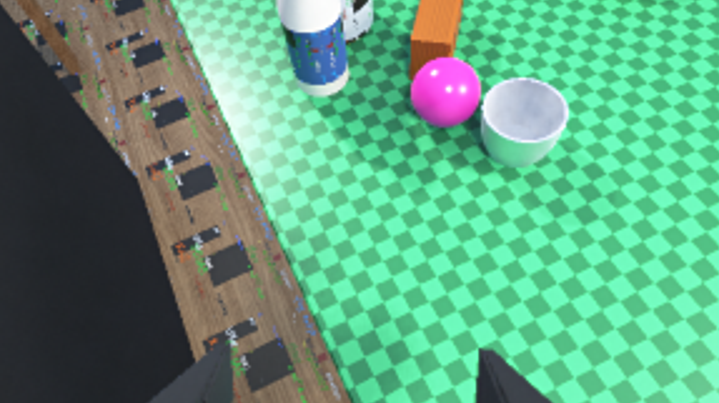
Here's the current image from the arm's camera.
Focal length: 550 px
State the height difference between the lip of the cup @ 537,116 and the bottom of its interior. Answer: 5 cm
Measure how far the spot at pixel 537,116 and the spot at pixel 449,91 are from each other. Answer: 8 cm
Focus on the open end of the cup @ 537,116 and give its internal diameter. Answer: 6 cm
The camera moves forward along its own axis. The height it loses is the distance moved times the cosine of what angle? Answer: 31°
